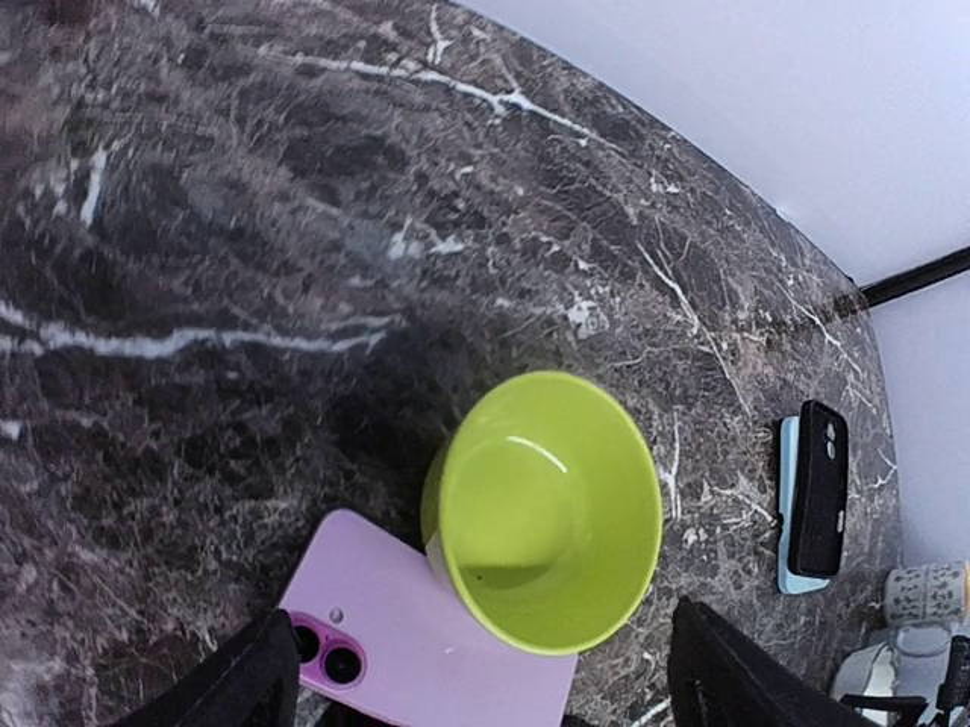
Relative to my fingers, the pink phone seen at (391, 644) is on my left.
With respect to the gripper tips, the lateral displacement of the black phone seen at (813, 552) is twenty-eight centimetres right.
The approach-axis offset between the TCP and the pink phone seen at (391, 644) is six centimetres.
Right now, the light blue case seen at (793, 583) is thirty-eight centimetres from the gripper tips.
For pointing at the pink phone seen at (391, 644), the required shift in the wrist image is down.
